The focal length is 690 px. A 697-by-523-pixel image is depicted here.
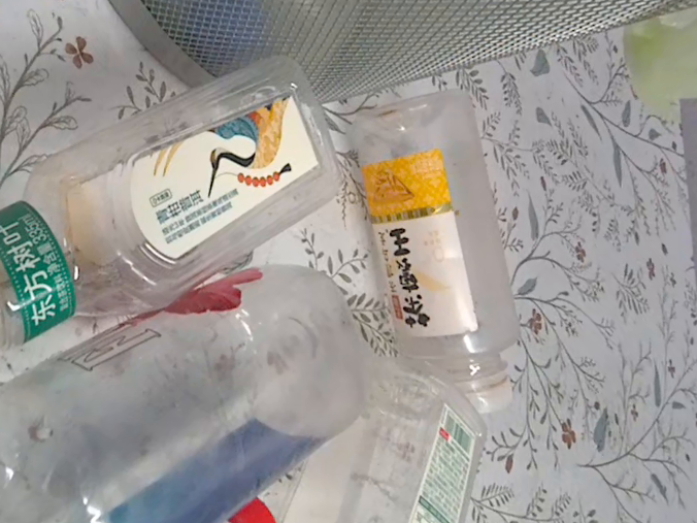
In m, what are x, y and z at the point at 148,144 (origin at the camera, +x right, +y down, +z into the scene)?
(-0.064, -0.035, 0.213)

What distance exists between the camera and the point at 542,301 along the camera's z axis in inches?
21.29

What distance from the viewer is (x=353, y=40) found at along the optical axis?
26.7 cm

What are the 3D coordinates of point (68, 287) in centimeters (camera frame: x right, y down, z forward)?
(-8.6, 0.8, 20.0)

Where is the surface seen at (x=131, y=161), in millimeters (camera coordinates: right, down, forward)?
(-68, -29, 208)

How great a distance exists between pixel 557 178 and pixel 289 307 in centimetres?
37.3

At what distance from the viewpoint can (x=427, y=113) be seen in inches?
14.75

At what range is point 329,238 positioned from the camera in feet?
1.214

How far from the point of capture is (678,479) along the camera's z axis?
68.5cm

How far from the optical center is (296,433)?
248 mm

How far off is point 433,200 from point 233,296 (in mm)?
146

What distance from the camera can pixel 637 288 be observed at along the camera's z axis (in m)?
0.670

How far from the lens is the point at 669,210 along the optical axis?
75.0 centimetres

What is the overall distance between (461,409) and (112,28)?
8.48 inches

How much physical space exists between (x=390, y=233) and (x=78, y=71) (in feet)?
0.589

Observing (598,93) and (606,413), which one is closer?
(606,413)

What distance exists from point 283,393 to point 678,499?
20.89 inches

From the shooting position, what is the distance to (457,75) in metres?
0.486

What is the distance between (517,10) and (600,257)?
1.343ft
